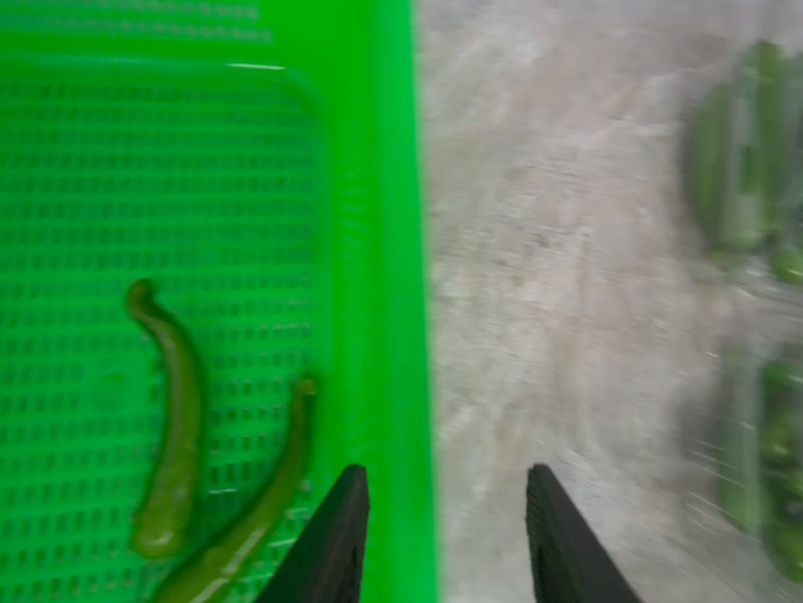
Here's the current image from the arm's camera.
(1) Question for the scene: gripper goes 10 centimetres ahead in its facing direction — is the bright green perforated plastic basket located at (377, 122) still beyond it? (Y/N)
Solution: N
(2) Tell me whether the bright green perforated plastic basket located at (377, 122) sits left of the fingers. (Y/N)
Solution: Y
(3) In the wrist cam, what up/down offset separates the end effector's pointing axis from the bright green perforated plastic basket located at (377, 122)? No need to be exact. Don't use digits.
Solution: Up six centimetres
